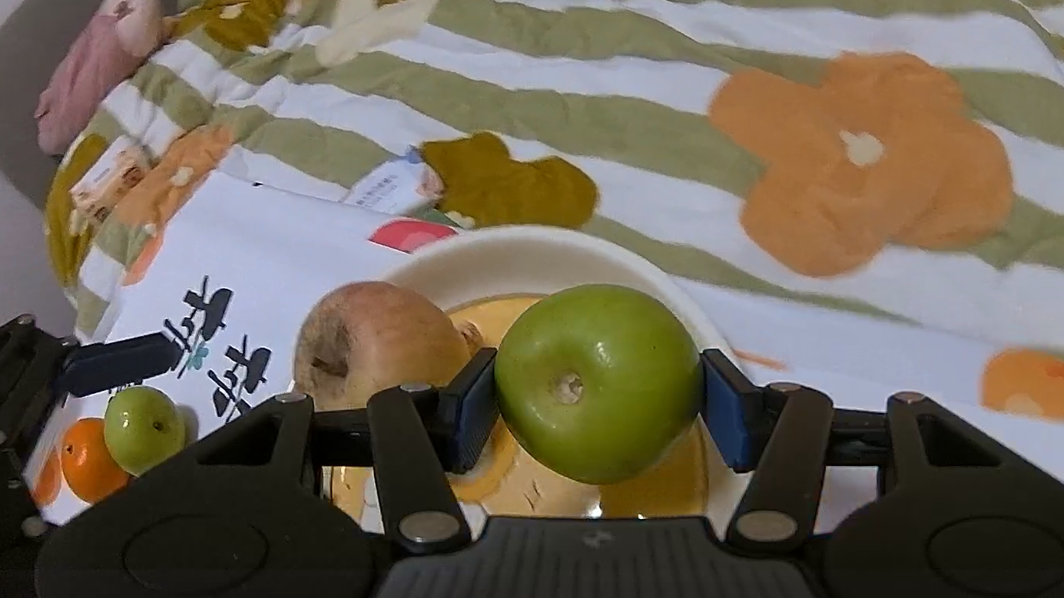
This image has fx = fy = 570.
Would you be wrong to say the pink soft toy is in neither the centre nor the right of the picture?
No.
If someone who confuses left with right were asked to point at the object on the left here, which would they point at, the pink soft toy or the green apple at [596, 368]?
The green apple.
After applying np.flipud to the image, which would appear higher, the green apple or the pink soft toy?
The green apple.
